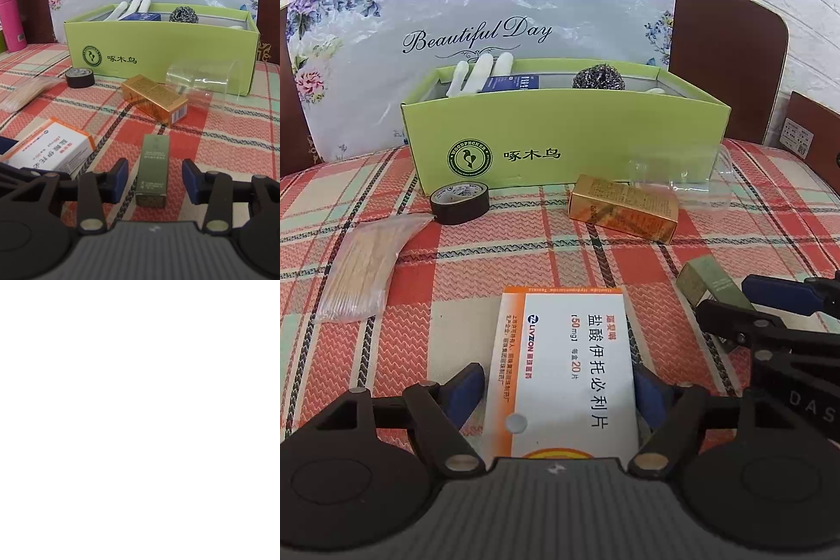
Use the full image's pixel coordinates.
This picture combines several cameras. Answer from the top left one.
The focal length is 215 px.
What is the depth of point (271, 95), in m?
0.271
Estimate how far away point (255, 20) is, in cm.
34.1
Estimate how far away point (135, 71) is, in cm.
30.2
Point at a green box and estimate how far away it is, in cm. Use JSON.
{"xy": [154, 169], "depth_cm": 15.2}
